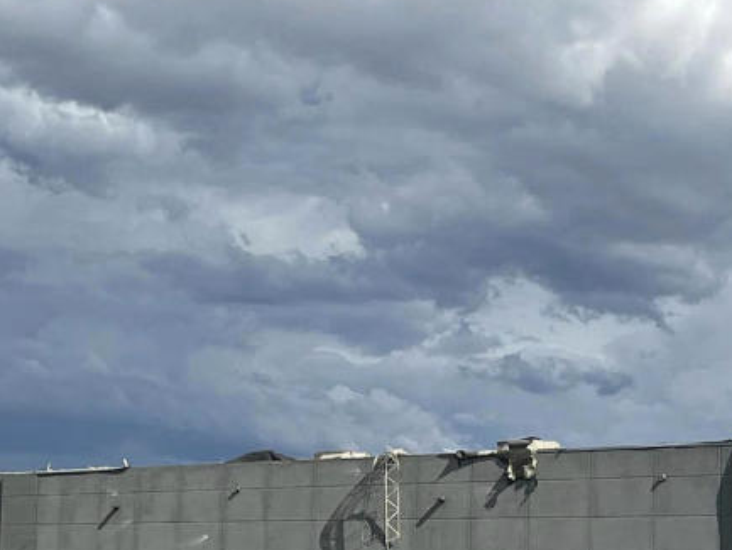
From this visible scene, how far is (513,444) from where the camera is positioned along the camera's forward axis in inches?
3140

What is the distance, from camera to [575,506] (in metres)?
77.7

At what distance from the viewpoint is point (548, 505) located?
78.5 metres

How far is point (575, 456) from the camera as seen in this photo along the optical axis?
256 feet

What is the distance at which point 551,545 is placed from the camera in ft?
257

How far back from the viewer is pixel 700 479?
243 feet

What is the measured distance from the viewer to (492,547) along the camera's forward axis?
80279mm

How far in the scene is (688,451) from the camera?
244 ft

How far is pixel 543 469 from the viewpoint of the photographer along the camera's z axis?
3106 inches
